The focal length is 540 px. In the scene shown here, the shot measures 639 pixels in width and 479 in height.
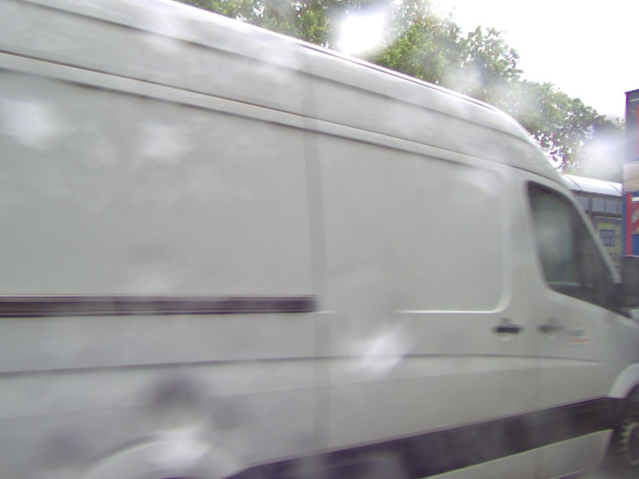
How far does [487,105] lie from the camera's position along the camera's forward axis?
130 inches

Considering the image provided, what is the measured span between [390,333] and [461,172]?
3.26 ft

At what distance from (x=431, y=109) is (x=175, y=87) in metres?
1.48

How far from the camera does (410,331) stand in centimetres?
266

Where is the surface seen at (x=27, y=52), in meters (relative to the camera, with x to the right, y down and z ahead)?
(-0.95, -0.59, 1.69)

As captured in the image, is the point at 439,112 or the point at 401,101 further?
the point at 439,112

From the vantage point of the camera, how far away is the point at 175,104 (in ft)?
6.61

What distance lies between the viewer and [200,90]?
208 cm

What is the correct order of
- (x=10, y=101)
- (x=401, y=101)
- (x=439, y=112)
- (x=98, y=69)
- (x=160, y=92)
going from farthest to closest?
(x=439, y=112) → (x=401, y=101) → (x=160, y=92) → (x=98, y=69) → (x=10, y=101)

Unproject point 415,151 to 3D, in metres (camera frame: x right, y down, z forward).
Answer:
(0.48, -0.43, 2.87)

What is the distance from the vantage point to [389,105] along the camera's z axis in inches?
111

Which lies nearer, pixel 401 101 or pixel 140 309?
pixel 140 309

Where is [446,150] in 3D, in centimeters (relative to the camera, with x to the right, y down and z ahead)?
(66, -45, 300)

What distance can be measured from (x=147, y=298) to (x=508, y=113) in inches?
95.6

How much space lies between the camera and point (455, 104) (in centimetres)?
314

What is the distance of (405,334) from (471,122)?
1.28 m

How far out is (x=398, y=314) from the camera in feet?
8.56

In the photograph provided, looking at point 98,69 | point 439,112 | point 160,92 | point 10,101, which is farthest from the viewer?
point 439,112

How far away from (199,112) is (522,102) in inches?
77.6

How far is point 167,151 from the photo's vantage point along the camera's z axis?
2.00 meters

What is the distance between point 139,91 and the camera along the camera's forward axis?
1.93m

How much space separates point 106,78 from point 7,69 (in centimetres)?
32
